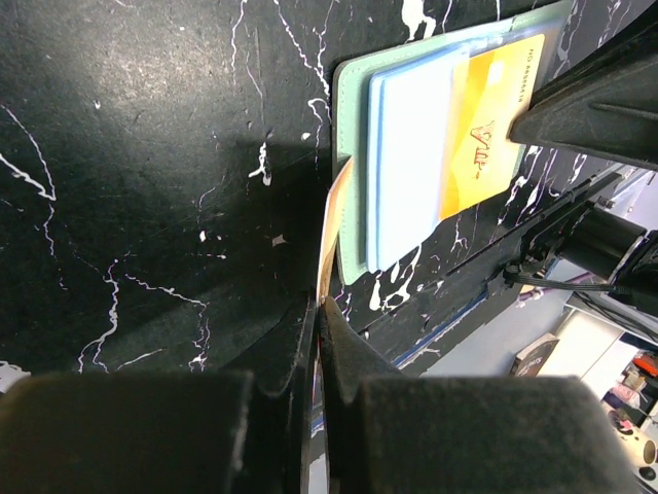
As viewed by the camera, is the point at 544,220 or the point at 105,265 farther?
the point at 544,220

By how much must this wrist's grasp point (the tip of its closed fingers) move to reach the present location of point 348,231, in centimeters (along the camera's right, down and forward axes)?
(1.4, -2.7, 3.3)

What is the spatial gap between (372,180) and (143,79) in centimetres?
9.5

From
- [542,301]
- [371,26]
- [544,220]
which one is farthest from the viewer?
[542,301]

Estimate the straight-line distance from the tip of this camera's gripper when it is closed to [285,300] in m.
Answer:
0.040

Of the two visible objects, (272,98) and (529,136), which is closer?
(272,98)

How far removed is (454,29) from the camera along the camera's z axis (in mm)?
165

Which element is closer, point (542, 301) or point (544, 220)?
point (544, 220)

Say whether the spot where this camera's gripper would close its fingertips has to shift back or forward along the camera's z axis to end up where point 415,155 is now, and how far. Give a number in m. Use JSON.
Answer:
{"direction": "forward", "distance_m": 0.027}

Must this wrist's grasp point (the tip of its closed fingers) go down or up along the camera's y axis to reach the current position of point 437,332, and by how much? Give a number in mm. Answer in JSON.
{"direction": "down", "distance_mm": 52}

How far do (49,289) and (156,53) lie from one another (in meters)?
0.072

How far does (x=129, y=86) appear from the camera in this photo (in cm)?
10.0

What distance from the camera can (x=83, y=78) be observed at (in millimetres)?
93

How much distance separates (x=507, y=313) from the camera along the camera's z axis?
1.545 ft

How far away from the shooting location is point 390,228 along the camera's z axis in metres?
0.191

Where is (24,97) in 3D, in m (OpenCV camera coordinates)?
(-0.066, -0.034, 0.088)

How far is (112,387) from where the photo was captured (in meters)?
0.033

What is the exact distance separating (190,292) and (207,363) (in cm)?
4.2

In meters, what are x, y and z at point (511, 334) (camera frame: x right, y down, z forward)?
(0.262, 0.117, 0.554)

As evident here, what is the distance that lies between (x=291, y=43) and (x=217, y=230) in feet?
0.212

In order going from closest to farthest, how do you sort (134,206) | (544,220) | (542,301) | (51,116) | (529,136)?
1. (51,116)
2. (134,206)
3. (529,136)
4. (544,220)
5. (542,301)

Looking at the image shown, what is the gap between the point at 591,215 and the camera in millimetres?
402

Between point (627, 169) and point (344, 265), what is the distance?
0.476 meters

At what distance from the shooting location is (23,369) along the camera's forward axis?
0.395ft

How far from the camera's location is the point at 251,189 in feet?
0.462

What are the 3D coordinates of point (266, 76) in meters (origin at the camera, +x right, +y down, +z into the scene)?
(-0.017, -0.053, 0.122)

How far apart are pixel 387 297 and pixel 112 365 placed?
0.159 meters
